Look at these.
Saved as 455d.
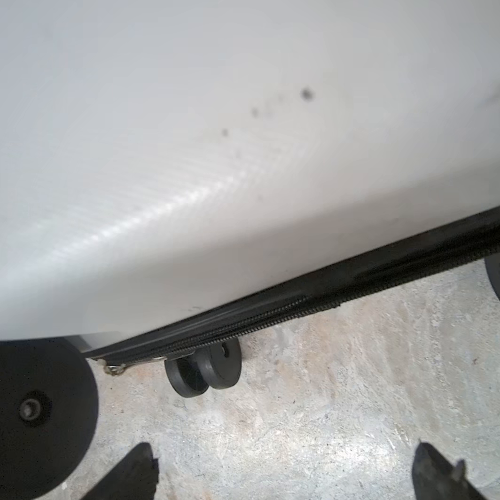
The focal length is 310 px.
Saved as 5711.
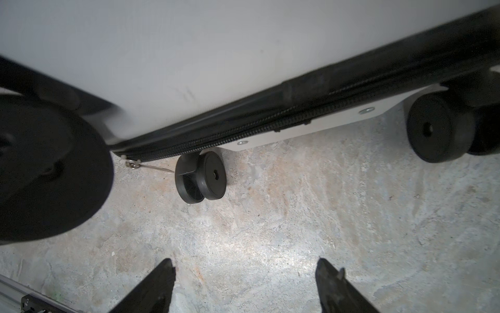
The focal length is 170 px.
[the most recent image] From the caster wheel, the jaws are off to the left as seen in the photo.
